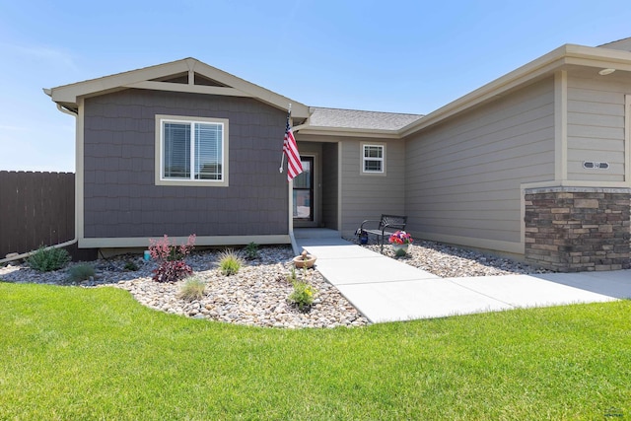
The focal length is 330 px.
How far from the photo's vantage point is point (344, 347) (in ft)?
8.84

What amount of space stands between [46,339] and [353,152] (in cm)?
876

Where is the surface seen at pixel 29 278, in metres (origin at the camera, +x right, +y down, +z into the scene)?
(-4.77, 1.13, 5.52)

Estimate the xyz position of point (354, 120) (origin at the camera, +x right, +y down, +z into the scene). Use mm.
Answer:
(1313, -3026, 11172)

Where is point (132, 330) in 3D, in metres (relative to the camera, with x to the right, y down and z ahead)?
(-1.69, 1.11, 3.05)

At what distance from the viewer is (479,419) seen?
5.92ft

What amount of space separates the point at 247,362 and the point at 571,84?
22.1 feet

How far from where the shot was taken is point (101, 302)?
395 centimetres

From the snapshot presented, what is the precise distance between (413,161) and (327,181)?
285 centimetres

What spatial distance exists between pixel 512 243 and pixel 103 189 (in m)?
8.39

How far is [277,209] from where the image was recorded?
770 cm

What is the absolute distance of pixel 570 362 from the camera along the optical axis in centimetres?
241

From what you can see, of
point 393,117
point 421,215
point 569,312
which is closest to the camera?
point 569,312

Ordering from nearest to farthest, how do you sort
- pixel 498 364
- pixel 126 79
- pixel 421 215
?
pixel 498 364 < pixel 126 79 < pixel 421 215

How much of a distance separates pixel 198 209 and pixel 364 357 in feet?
18.6

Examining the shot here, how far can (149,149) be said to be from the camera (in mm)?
6957

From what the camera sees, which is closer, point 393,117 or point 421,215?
point 421,215

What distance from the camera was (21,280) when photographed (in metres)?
5.39

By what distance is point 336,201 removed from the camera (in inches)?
409

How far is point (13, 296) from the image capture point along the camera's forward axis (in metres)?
4.07

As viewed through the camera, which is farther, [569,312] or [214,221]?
[214,221]

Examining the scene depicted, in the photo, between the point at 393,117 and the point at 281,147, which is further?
the point at 393,117

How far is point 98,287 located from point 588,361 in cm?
573
